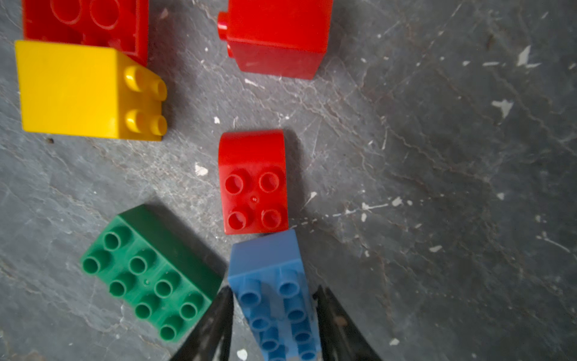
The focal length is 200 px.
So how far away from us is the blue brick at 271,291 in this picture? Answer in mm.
85 mm
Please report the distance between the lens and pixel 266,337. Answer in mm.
90 mm
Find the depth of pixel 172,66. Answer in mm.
106 mm
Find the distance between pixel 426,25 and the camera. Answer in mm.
103 mm
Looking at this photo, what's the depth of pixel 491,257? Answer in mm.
121 mm
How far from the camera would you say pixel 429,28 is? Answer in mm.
104 mm
